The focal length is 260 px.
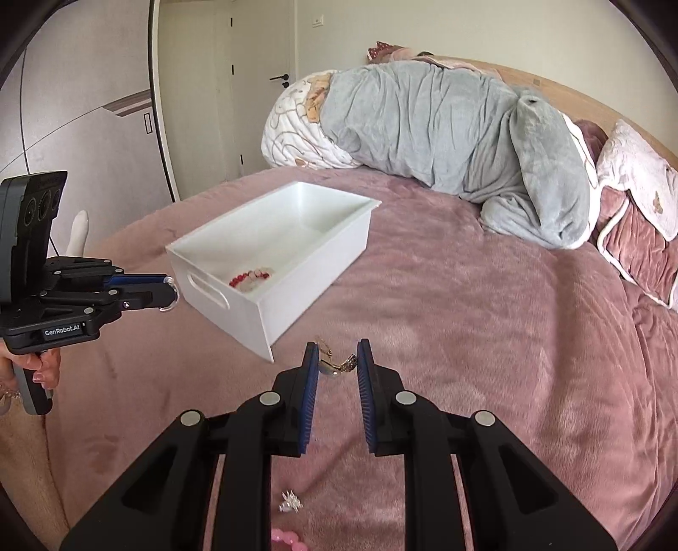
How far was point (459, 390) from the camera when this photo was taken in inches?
8.73

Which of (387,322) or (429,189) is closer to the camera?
(387,322)

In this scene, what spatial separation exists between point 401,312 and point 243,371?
0.668ft

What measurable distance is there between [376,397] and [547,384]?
26.8cm

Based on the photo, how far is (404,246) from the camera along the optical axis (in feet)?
1.50

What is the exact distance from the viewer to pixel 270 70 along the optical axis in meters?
1.45

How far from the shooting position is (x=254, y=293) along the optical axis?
0.23m

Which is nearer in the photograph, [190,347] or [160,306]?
[160,306]

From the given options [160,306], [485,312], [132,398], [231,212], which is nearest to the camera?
[160,306]

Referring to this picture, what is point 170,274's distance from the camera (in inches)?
15.30

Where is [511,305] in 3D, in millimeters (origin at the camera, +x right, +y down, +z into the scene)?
(239, 33, 304)

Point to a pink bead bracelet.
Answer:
(288, 540)

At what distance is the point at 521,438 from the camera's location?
16.7 centimetres

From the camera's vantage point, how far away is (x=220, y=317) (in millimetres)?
299

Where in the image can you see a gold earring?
(333,368)

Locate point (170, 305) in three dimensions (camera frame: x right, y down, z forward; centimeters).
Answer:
(-12.7, 1.8, 16.6)

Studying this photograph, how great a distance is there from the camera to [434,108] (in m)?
0.57

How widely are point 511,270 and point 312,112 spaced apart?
27.61 inches

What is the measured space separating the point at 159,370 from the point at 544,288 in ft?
1.86
